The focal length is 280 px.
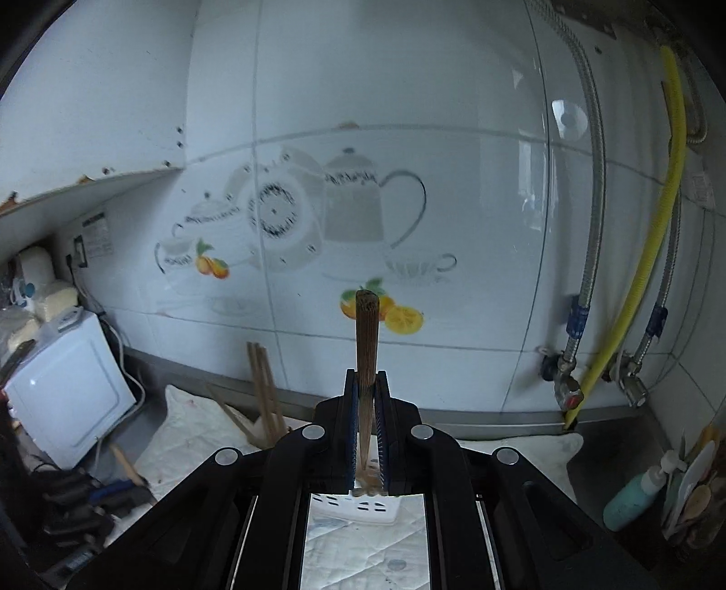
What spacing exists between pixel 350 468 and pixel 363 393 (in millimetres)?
44

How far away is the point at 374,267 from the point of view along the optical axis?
310mm

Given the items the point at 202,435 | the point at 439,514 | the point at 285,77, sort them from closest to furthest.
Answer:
the point at 439,514
the point at 285,77
the point at 202,435

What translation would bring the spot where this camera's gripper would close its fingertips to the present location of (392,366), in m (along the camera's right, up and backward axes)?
(0.039, -0.039, -0.232)

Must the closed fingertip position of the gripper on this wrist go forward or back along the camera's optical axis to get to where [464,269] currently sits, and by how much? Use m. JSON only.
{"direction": "forward", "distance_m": 0.159}

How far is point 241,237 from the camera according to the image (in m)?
0.329

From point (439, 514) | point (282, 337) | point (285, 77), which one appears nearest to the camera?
point (439, 514)

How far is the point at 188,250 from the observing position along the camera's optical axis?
0.356 metres

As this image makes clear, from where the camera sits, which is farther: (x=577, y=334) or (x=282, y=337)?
(x=282, y=337)

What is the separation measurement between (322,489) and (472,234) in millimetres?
272

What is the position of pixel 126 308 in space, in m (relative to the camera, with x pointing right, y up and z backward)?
(-0.531, 0.000, -0.464)

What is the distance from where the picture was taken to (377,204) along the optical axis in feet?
0.918

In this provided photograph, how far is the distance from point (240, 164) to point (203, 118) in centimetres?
10.4

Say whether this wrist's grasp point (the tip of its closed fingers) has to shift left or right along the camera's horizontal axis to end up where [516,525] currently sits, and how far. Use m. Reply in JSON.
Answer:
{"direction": "right", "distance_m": 0.033}

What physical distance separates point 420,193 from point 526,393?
304 mm

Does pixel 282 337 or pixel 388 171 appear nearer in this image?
pixel 388 171

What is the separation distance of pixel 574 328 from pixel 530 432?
18.3cm

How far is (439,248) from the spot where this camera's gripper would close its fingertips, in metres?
0.202

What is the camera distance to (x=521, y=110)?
19.8 centimetres

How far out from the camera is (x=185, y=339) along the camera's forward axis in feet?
1.451

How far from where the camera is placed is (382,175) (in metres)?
0.265

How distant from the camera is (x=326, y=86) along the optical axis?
0.754 feet

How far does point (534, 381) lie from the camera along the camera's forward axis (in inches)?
12.81

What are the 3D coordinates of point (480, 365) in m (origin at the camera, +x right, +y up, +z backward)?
(0.153, -0.073, -0.334)

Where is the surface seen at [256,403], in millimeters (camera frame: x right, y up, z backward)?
(-178, -158, -427)

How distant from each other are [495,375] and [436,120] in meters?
0.314

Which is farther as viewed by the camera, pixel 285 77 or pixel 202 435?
pixel 202 435
